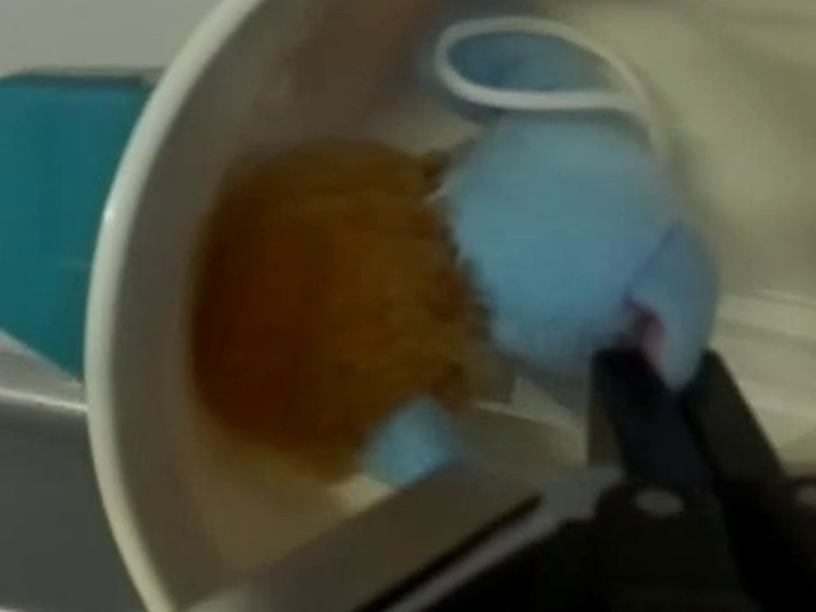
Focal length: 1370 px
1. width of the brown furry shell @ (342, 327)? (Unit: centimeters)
Roughly 4 cm
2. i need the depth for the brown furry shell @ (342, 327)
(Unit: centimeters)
Roughly 17 cm
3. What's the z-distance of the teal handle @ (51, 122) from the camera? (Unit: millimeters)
Roughly 155 mm
